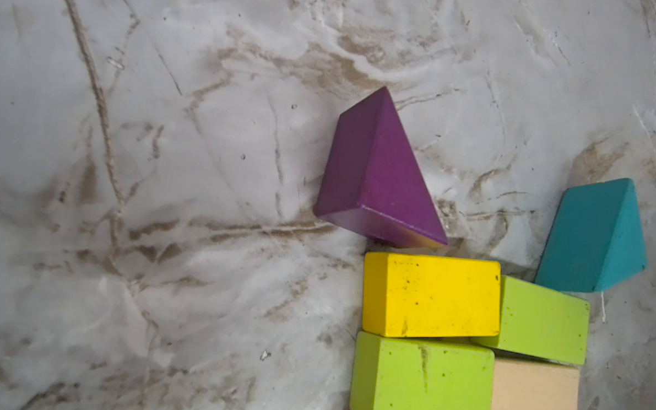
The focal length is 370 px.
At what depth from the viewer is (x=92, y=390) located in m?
0.10

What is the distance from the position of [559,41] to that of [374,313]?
0.19 meters

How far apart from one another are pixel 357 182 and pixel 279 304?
0.166ft

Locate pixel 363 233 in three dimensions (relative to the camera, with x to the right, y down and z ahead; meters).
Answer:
(0.013, 0.011, 0.154)

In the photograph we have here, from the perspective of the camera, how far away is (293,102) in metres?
0.15

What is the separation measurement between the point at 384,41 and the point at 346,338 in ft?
0.40

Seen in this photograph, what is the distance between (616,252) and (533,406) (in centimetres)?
7.6

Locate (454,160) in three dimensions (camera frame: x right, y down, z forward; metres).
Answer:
(0.057, -0.019, 0.189)

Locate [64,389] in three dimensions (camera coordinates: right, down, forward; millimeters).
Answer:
(-80, 52, 98)

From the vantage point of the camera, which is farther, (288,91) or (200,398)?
(288,91)

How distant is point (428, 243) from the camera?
143mm

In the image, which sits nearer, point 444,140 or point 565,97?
point 444,140

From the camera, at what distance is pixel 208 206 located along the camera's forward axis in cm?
12.6

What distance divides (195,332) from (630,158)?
10.76 inches

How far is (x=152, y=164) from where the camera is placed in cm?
11.8

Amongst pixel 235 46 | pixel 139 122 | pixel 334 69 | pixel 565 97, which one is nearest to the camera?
pixel 139 122

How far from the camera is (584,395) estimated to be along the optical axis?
22.2 cm

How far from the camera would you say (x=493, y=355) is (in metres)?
0.17

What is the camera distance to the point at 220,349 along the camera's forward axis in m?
0.12

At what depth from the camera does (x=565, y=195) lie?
0.734ft

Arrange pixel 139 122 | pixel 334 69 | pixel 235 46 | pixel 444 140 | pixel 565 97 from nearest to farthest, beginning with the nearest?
pixel 139 122 < pixel 235 46 < pixel 334 69 < pixel 444 140 < pixel 565 97

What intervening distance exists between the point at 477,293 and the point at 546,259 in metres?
0.07

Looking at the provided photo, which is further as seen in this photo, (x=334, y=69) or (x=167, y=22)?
(x=334, y=69)
